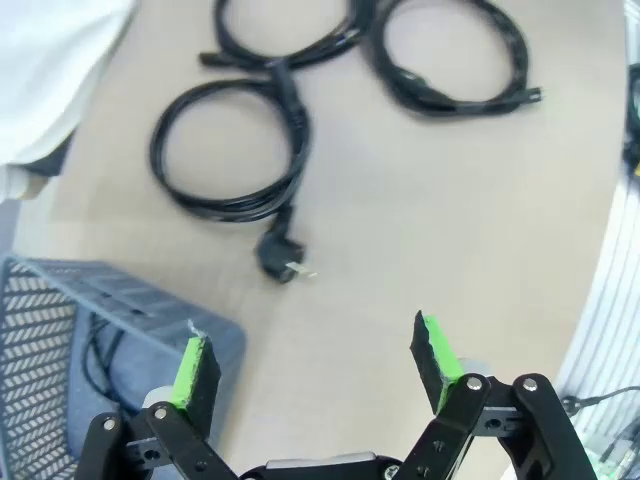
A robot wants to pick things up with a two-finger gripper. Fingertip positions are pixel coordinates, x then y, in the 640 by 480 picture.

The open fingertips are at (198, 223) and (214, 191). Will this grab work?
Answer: Yes

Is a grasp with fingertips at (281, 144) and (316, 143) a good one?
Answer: Yes

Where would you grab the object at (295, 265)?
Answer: [[195, 227], [216, 186]]

